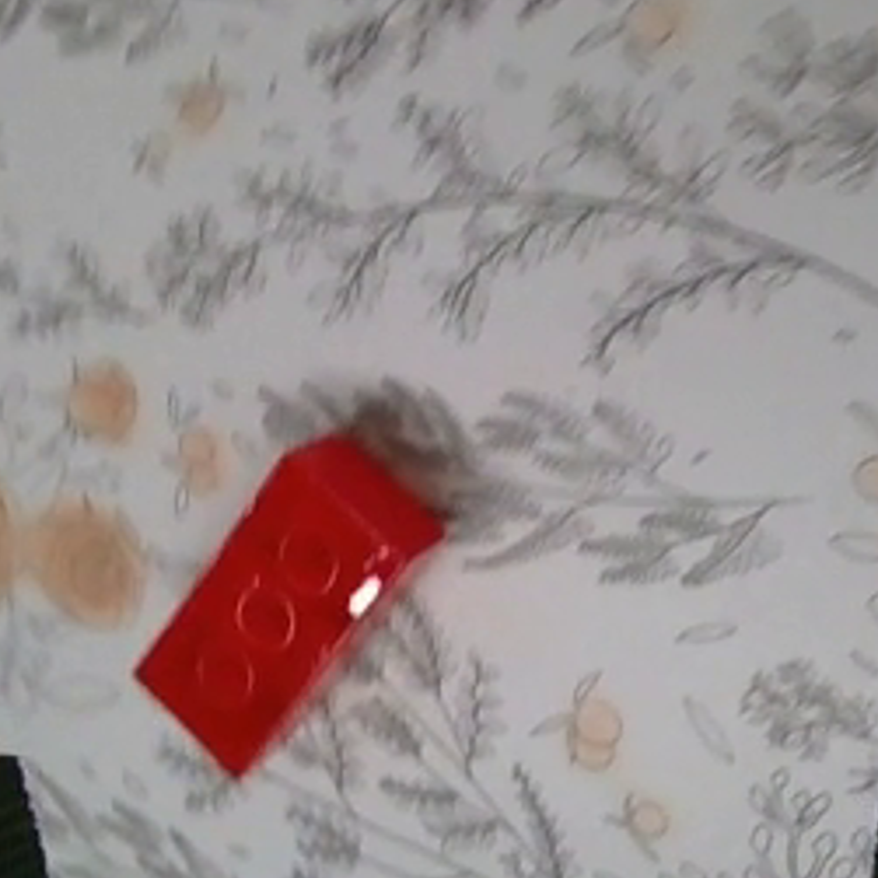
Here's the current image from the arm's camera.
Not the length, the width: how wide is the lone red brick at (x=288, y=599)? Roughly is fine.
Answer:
I'd put it at 31mm.
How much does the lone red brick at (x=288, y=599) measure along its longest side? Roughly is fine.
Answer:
Looks like 67mm.
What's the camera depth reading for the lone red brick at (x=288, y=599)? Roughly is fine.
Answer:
About 262mm from the camera.
